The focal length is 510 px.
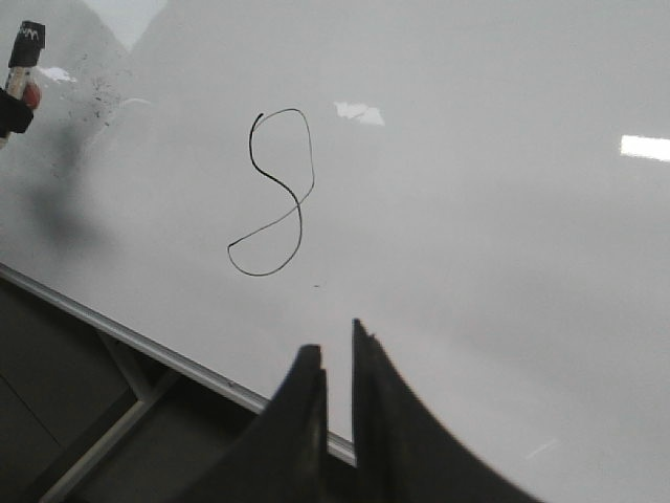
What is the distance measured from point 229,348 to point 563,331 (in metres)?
0.305

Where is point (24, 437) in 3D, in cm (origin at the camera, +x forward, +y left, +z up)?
(110.7, 65.5, -42.2)

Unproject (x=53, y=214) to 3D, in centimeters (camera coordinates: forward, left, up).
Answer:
(64.2, 34.3, 3.1)

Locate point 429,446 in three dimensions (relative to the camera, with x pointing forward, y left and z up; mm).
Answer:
(73, -14, -29)

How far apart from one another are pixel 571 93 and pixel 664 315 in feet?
0.465

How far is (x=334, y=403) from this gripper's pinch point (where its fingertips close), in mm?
344

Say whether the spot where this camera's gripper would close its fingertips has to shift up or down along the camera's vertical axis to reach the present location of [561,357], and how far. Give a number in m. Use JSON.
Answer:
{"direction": "down", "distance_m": 0.044}

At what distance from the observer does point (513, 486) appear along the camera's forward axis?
0.062m

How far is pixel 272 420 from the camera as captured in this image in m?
0.081

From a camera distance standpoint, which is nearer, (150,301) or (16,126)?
(16,126)

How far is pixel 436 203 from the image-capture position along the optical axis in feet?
1.223

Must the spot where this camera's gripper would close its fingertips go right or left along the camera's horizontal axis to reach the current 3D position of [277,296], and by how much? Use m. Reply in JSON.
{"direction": "left", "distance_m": 0.052}

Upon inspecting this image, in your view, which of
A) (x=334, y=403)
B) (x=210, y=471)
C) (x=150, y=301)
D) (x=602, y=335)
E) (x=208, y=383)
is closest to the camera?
(x=210, y=471)

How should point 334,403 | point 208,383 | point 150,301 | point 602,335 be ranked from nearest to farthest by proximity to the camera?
point 602,335 → point 334,403 → point 208,383 → point 150,301

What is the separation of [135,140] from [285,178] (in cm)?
19.7

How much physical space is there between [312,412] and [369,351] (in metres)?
0.028

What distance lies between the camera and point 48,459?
3.804ft

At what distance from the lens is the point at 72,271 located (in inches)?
25.08

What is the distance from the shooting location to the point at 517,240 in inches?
13.52

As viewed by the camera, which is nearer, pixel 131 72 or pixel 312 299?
pixel 312 299

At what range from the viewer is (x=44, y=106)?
61.9 cm

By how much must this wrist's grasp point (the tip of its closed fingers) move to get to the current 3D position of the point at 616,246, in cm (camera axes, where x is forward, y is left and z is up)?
(19.5, -16.7, 2.8)

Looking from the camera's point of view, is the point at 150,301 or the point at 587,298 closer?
the point at 587,298

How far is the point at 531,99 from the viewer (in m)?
0.331

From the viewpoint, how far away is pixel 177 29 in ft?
1.607

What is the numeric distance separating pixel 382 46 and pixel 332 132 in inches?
2.96

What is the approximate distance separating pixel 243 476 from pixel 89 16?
1.991ft
